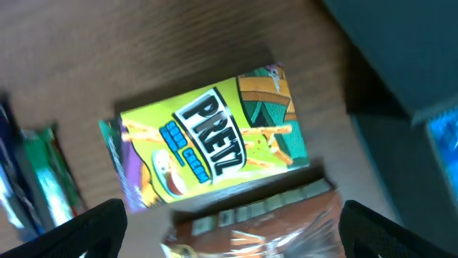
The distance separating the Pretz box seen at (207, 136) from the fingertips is 8.4 cm.
